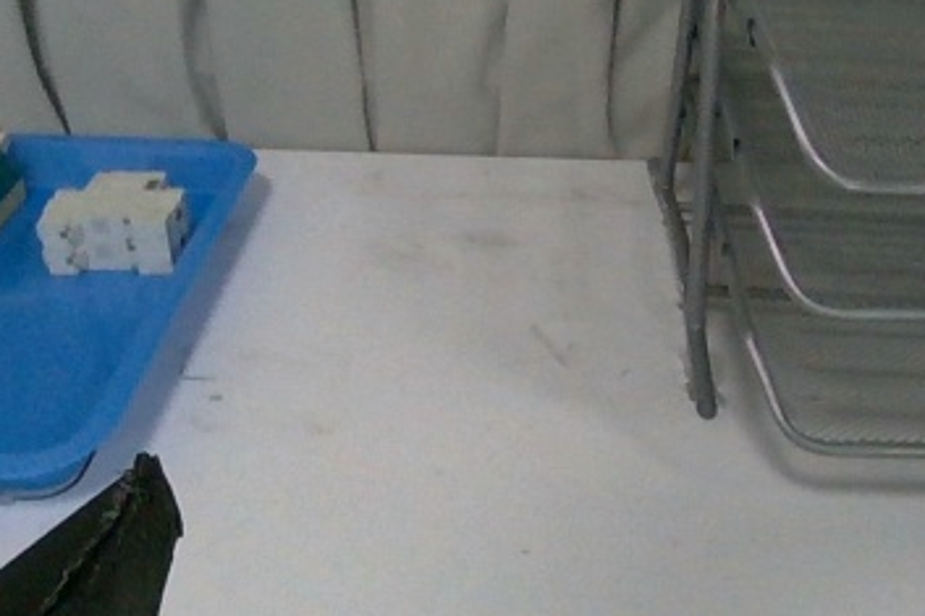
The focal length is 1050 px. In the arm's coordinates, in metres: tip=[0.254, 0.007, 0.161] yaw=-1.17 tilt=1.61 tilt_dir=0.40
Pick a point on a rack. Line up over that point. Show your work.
Rack: at (711, 140)
Spot straight below the gripper: below the image
Gap right in the image ≈ 0.108 m
Gap up in the image ≈ 0.416 m
Image right, in the arm's axes = (cos(yaw), sin(yaw)) = (cos(-1.17), sin(-1.17)) = (0.390, -0.921)
Image up, in the arm's axes = (-sin(yaw), cos(yaw)) = (0.921, 0.390)
Move = gap right × image right + gap up × image up = 0.108 × (0.390, -0.921) + 0.416 × (0.921, 0.390) = (0.425, 0.063) m
Target = tip + move = (0.254, 0.007) + (0.425, 0.063) = (0.679, 0.070) m
Distance to move = √(0.425² + 0.063²) = 0.430 m
Lined up to begin with (within 0.02 m)? 0.430 ≥ 0.02, so no
